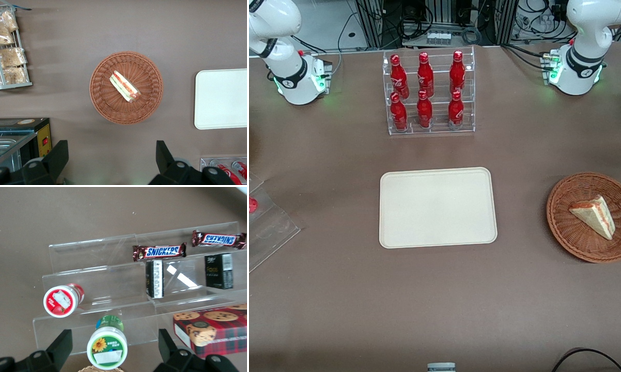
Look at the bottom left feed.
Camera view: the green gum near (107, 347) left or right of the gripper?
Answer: For the green gum near (107, 347), it's left.
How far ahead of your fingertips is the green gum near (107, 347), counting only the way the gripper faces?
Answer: 3.6 cm ahead.
